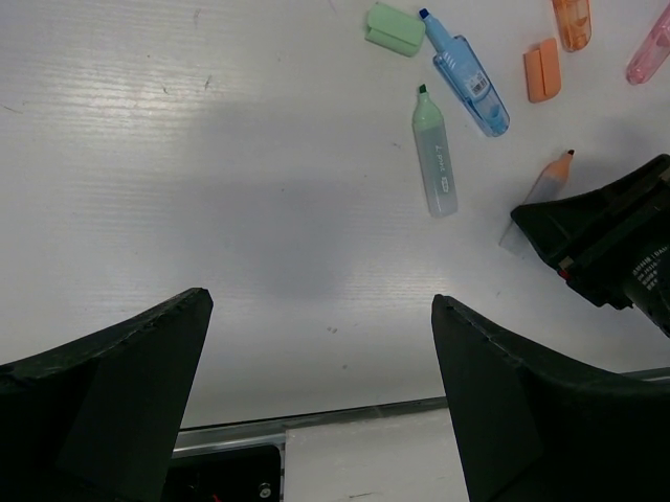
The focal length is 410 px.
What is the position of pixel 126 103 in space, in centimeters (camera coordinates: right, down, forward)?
(-13.3, -9.7, 26.0)

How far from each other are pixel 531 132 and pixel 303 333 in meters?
0.258

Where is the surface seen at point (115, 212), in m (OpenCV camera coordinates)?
(-0.149, -0.028, 0.277)

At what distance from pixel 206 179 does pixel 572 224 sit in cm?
27.0

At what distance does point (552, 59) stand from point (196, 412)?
0.402 metres

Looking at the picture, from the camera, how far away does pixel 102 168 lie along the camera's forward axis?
0.876 ft

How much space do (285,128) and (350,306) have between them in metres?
0.154

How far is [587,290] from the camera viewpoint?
29.5cm

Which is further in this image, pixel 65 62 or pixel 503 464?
pixel 65 62

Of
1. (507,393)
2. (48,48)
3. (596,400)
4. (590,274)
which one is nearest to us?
(596,400)

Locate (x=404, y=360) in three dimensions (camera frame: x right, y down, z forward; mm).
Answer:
(65, 99, 383)

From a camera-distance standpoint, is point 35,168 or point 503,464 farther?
point 35,168

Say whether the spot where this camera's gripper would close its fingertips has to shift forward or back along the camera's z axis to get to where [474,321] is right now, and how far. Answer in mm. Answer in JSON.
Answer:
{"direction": "back", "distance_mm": 38}

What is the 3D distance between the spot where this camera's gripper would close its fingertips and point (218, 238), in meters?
0.174

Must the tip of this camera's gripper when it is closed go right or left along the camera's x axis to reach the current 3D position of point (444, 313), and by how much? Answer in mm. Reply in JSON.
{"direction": "right", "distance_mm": 42}

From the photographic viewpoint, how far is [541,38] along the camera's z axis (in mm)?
325

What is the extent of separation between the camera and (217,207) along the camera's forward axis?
0.967ft

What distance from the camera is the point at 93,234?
277 mm

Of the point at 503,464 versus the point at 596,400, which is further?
the point at 503,464

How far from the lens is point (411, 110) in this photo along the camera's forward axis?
31.3 centimetres

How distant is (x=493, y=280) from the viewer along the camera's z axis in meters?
0.384

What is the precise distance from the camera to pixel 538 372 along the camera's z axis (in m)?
0.076

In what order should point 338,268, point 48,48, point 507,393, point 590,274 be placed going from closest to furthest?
point 507,393
point 48,48
point 590,274
point 338,268

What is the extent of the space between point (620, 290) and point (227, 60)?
1.022ft

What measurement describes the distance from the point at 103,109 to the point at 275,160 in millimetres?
114

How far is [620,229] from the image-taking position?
0.261 metres

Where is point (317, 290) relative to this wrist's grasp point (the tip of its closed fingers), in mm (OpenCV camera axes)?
(-8, 12, 187)
